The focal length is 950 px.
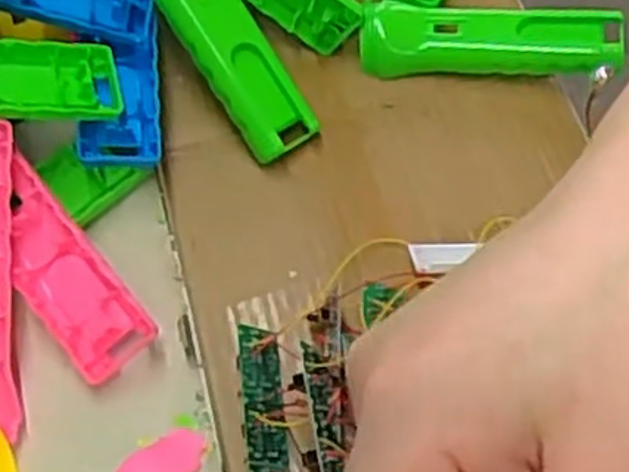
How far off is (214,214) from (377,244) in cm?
8.9

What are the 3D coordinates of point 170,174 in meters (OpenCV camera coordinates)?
(-0.078, -0.033, 0.527)

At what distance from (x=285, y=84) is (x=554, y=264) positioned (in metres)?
0.363

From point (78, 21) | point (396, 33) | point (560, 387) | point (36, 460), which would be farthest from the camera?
point (396, 33)

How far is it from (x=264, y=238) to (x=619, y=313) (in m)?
0.341

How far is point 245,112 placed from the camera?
52.4 centimetres

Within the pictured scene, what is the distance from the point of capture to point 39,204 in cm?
47.8

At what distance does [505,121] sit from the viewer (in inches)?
22.09

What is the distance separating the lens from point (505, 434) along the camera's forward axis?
183 millimetres

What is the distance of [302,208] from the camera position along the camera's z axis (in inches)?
20.55

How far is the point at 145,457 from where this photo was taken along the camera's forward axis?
1.498ft

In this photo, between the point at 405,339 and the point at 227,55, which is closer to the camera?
the point at 405,339

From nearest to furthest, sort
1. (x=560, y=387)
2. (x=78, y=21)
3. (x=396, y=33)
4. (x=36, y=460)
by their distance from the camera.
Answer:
1. (x=560, y=387)
2. (x=36, y=460)
3. (x=78, y=21)
4. (x=396, y=33)

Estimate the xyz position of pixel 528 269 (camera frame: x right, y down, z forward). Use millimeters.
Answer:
(44, 7, 194)

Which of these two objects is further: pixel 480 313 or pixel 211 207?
pixel 211 207

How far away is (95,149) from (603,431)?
37.3 cm

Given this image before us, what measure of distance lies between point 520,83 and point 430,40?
0.198 ft

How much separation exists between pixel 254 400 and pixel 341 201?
126 mm

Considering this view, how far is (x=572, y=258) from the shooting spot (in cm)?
19.2

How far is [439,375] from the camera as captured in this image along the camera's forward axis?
183 mm

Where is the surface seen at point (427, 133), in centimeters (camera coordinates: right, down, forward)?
(6.7, -6.0, 55.5)

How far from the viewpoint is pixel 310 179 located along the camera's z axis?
0.532m

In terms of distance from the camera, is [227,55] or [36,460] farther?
[227,55]
